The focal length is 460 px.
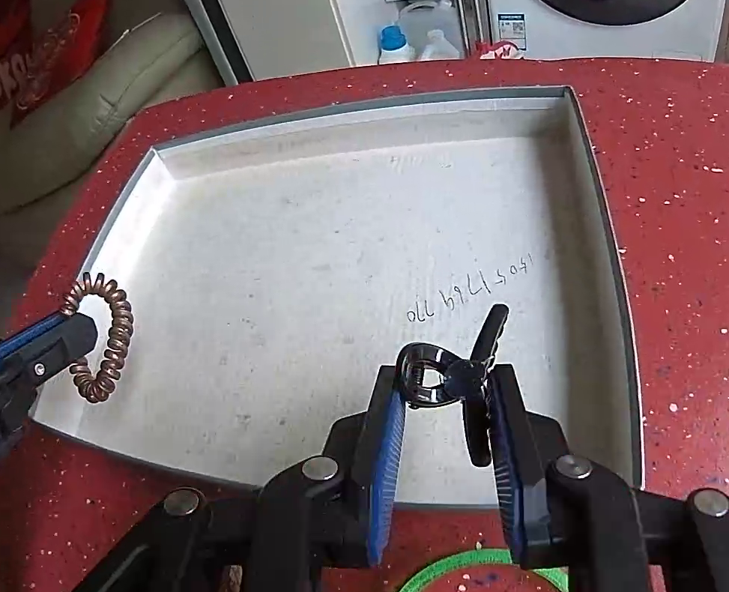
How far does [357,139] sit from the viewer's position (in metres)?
0.269

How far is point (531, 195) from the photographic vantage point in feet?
0.720

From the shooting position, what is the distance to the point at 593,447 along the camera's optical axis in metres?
0.148

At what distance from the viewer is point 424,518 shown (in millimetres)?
159

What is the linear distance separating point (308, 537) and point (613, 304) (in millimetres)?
139

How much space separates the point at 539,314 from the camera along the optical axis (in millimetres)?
184

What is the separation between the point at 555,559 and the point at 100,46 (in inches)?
55.66

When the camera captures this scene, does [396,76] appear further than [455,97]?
Yes

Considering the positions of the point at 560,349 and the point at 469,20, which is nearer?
the point at 560,349

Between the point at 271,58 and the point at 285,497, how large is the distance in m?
1.019

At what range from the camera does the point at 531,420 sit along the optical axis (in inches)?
3.51

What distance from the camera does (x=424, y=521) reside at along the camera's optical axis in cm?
15.8

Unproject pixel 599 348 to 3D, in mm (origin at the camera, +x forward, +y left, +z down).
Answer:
(163, -91, 22)

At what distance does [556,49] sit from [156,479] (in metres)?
1.162

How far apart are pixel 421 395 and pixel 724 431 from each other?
129 millimetres

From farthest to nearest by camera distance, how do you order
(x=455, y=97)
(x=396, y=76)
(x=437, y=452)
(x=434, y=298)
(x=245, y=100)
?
(x=245, y=100), (x=396, y=76), (x=455, y=97), (x=434, y=298), (x=437, y=452)

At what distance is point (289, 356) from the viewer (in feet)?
0.691

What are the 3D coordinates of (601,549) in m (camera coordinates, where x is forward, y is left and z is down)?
(0.052, -0.032, 0.037)

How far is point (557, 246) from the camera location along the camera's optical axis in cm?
19.9

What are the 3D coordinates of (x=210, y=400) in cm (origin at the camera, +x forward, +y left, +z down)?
(21.1, 7.5, 5.0)

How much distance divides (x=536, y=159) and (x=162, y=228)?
0.246 meters

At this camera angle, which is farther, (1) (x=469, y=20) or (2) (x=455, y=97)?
(1) (x=469, y=20)

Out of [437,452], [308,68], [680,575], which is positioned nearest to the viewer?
[680,575]
